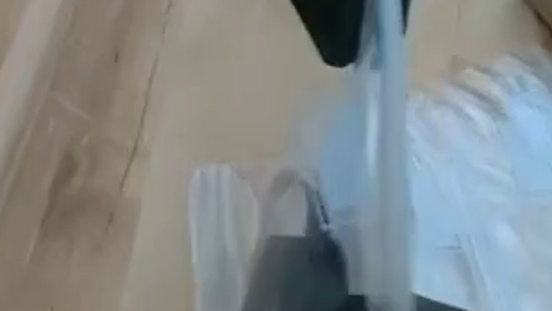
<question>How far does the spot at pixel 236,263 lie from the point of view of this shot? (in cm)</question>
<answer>27.1</answer>
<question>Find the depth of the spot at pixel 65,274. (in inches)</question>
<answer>10.4</answer>
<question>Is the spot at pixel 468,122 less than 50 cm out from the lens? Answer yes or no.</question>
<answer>Yes.</answer>
